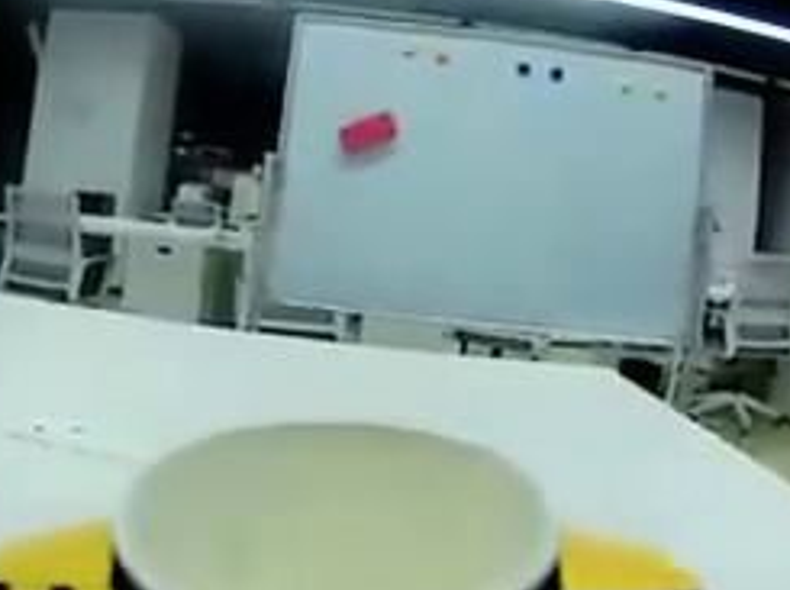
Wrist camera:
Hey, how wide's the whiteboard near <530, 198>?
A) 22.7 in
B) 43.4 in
A) 22.7 in
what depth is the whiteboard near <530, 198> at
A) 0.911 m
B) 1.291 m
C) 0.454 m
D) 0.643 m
B) 1.291 m
